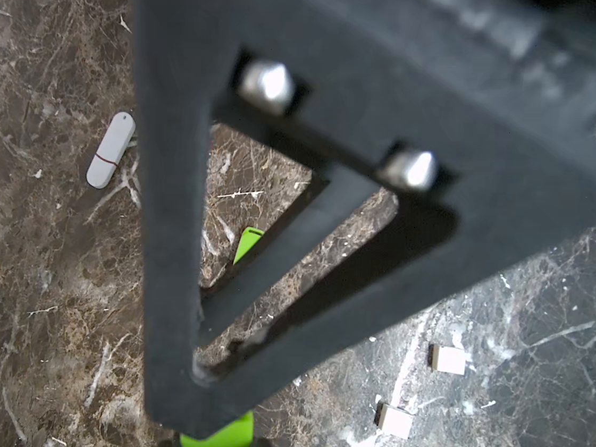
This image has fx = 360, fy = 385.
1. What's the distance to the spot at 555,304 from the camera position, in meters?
~0.292 meters
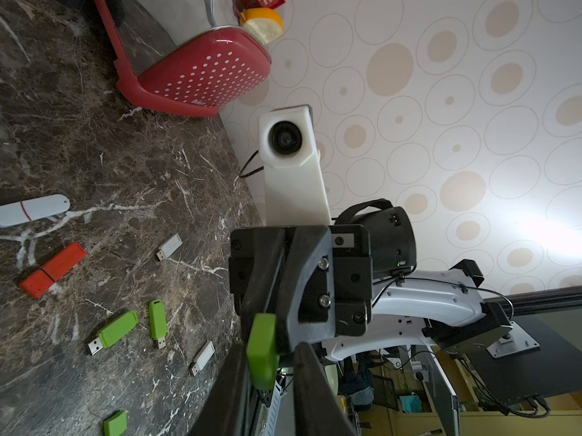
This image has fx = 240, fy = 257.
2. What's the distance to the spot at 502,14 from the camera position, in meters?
~0.565 meters
